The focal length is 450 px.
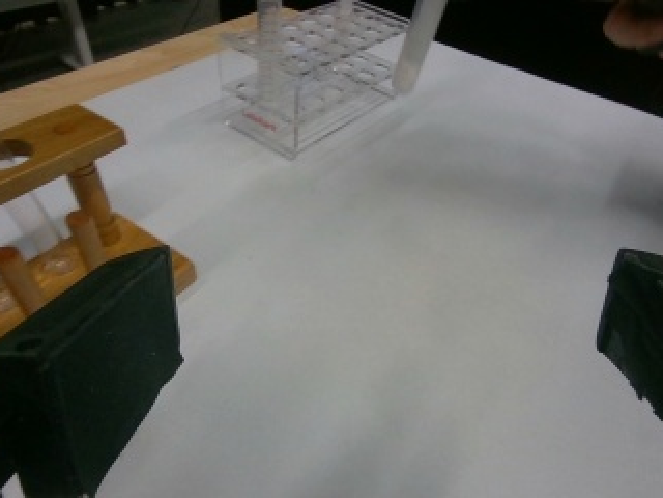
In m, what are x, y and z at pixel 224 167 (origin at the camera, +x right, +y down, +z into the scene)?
(-0.080, -0.062, 0.342)

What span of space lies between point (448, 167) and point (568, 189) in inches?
3.91

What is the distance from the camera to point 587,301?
27.4 cm

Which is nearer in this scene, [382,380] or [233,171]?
[382,380]

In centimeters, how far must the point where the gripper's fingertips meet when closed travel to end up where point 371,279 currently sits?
16.2

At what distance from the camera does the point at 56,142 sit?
20.1 centimetres

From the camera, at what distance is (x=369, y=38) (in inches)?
14.47

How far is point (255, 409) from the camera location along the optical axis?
211 millimetres

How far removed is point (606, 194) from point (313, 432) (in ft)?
1.008

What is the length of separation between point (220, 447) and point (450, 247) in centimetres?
18.6

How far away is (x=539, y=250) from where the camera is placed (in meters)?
0.305

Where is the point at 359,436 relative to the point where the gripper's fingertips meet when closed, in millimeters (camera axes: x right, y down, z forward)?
(0, 78, 92)

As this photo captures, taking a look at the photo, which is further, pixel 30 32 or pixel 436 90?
pixel 30 32

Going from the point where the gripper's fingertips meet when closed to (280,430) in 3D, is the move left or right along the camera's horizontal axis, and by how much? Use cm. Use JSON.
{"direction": "left", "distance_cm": 3.6}

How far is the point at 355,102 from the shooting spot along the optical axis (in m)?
0.425

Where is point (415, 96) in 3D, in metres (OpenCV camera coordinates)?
(0.085, -0.154, 0.452)

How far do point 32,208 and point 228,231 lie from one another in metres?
0.110

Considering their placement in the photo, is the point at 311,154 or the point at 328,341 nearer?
the point at 328,341

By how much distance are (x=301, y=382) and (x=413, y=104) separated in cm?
31.3

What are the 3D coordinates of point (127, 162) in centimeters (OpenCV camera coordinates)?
(-15.0, -6.3, 33.5)

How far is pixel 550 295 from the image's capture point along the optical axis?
0.276 m

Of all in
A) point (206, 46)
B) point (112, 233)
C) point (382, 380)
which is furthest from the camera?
point (206, 46)

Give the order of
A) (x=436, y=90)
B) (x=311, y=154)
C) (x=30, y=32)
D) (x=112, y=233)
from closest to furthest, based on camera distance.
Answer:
(x=112, y=233), (x=311, y=154), (x=436, y=90), (x=30, y=32)

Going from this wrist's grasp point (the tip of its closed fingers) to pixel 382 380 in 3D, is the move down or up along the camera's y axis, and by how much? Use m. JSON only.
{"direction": "down", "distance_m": 0.059}

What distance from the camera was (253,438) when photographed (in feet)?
0.660

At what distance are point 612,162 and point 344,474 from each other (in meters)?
0.363

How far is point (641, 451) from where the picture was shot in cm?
20.9
